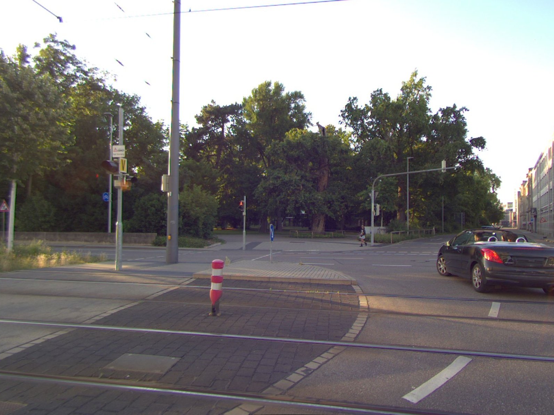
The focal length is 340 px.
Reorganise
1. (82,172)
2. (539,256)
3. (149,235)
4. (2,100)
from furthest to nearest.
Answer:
(82,172) > (149,235) > (2,100) > (539,256)

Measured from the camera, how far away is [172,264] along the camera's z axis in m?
11.0

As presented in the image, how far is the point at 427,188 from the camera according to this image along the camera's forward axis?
42161 mm

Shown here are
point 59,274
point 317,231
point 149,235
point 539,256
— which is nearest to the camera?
point 539,256

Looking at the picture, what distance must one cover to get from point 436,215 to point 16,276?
67.1m

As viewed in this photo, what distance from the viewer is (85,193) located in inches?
1036

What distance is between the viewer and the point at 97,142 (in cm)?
2722

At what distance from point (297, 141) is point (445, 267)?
28.6 meters

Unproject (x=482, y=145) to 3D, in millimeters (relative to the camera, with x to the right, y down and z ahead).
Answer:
(22588, -6582, 36498)

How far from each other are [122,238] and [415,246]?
2026cm

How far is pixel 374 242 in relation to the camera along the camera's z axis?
84.9ft

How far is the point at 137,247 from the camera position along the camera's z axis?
2215 centimetres

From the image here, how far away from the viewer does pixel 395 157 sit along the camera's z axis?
45.1 metres

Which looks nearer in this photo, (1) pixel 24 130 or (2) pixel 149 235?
(1) pixel 24 130

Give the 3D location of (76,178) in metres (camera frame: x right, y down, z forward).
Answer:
(-14.68, -2.04, 25.70)

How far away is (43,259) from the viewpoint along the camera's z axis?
1146 centimetres

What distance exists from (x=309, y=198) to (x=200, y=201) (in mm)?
11692

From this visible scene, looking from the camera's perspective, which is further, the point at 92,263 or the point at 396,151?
the point at 396,151

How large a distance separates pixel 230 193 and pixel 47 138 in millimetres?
54354

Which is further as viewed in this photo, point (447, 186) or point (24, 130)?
point (447, 186)

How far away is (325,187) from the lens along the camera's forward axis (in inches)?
1597

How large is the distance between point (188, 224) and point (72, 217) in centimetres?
906

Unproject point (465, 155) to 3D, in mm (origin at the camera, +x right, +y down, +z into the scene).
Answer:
(23676, -6215, 41689)
